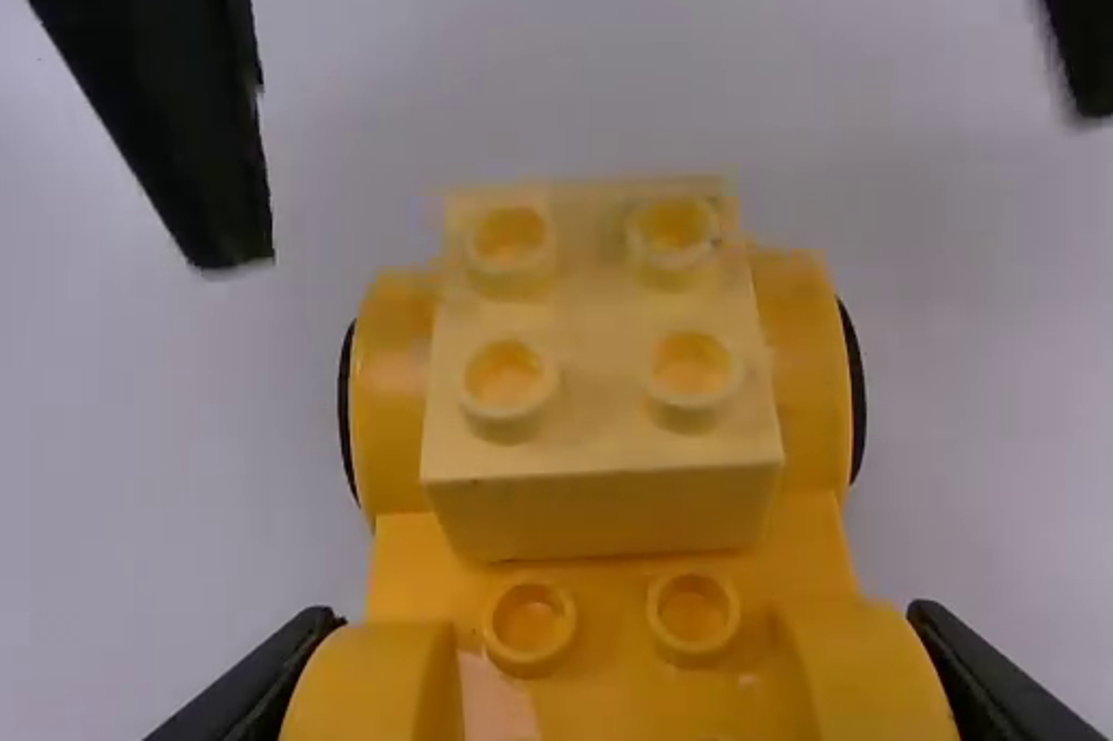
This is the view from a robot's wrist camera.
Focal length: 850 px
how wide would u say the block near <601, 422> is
3.3 centimetres
